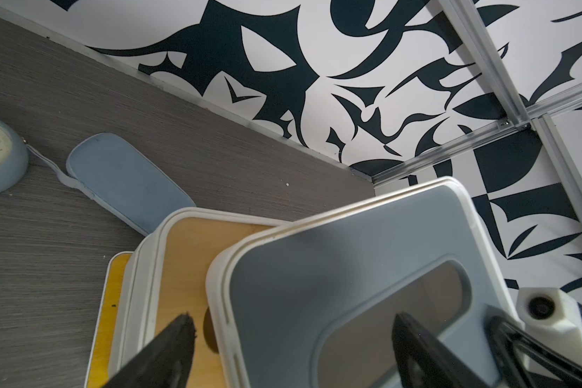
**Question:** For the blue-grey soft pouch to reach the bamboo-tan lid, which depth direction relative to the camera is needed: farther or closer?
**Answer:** closer

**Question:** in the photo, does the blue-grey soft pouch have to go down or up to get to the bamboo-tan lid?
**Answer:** down

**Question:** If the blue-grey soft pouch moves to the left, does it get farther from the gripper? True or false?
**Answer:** True.

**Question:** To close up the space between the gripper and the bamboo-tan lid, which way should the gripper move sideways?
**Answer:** left

